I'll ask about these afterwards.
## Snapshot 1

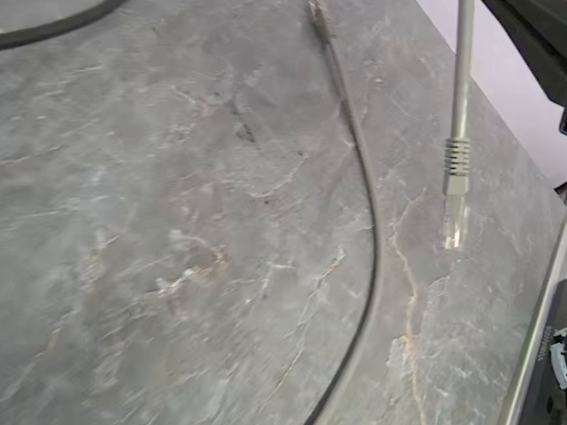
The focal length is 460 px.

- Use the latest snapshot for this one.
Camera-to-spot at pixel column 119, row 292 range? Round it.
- It's roughly 21 cm from the lens.
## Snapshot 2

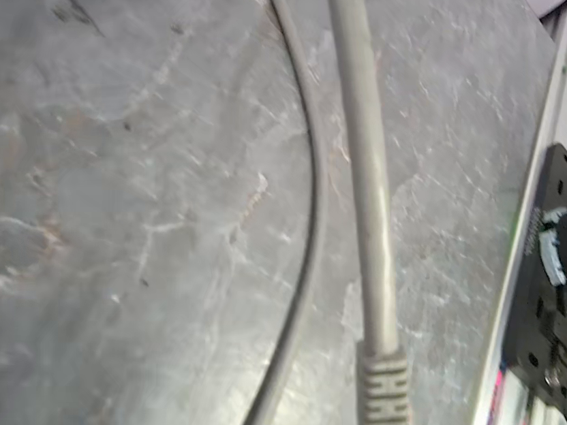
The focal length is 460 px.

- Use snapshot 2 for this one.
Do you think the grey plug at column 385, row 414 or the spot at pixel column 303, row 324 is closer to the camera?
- Should be the grey plug at column 385, row 414.
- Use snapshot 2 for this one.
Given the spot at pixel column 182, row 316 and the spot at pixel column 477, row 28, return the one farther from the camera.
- It's the spot at pixel column 477, row 28.
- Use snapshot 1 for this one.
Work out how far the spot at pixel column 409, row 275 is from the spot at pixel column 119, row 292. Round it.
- 18 cm or so.
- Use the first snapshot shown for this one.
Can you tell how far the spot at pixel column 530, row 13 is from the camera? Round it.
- That's 17 cm.
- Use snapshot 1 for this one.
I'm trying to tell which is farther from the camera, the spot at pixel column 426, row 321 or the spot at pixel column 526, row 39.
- The spot at pixel column 426, row 321.
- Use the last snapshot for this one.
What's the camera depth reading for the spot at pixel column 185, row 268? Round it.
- Its depth is about 18 cm.
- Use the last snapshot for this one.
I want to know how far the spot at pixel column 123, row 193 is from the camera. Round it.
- It's 18 cm away.
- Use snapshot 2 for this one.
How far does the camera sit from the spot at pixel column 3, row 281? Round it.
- The camera is 15 cm from the spot at pixel column 3, row 281.
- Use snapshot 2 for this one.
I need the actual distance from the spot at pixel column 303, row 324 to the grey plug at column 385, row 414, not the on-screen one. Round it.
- Roughly 12 cm.
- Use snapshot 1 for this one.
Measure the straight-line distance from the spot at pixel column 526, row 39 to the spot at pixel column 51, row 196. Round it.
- Approximately 21 cm.
